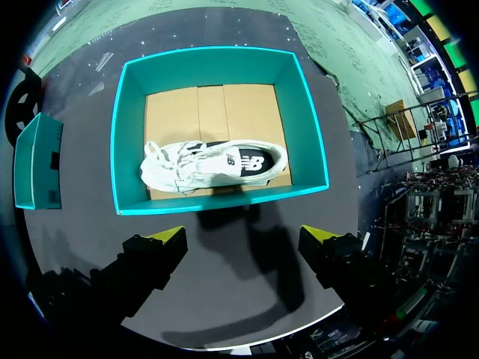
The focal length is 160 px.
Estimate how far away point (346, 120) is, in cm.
45.8
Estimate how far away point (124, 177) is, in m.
0.225
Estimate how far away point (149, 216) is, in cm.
32.2
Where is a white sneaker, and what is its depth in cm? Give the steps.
Pixel: (183, 167)
Opposite edges: (213, 143), (214, 186)
Span in pixels = √((214 − 213)² + (186 − 143)²) = 43 px
Real span ≈ 7.5 cm
Depth = focal length × real span / span in pixels = 160 × 7.5 / 43 = 27.9 cm
